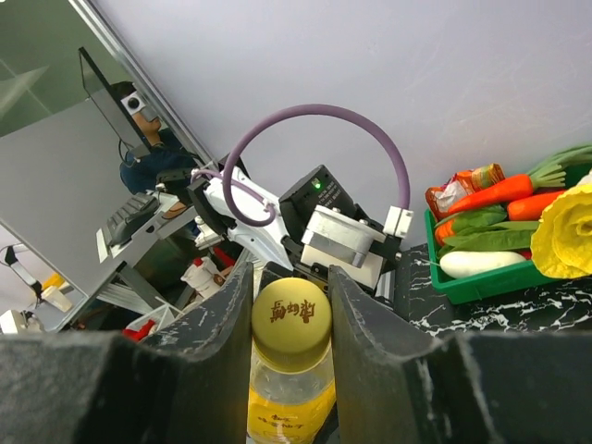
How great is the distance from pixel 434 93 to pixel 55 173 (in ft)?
6.891

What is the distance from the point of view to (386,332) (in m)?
0.079

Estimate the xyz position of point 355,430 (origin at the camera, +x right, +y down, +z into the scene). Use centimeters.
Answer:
(1.4, 5.0, 8.8)

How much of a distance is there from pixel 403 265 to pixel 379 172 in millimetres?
209

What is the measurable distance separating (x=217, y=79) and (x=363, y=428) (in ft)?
2.568

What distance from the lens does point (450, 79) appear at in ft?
2.113

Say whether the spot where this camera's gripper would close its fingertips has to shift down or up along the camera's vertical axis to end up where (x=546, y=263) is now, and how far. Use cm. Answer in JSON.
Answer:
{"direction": "down", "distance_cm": 3.1}

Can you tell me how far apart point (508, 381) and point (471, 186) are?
2.393ft

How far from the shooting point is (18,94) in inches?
107.64

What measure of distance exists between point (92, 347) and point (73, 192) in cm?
239.0

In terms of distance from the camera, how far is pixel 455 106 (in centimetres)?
66.9

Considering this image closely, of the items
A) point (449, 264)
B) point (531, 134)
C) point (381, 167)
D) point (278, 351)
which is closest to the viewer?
point (278, 351)

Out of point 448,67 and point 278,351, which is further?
point 448,67

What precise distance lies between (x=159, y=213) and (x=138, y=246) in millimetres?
1902

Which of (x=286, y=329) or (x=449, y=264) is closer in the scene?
(x=286, y=329)

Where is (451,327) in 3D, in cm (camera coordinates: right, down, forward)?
(25.3, 16.9, 59.8)

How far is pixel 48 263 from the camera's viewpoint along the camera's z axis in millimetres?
1885

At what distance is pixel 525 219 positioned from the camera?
2.015ft

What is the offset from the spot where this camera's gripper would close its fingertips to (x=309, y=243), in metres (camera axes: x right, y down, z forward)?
(0.008, -0.007, 0.096)

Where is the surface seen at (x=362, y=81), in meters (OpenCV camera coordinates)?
(0.119, -0.274, 0.687)

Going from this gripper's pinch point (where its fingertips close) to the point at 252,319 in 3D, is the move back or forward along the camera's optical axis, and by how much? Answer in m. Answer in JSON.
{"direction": "back", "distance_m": 0.026}

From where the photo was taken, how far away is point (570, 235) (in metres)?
0.474

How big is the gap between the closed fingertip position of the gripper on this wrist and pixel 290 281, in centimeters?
2.0

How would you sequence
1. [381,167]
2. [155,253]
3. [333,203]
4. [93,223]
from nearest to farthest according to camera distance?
[333,203] < [381,167] < [93,223] < [155,253]

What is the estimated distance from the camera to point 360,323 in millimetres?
86

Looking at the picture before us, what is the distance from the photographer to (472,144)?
701 mm
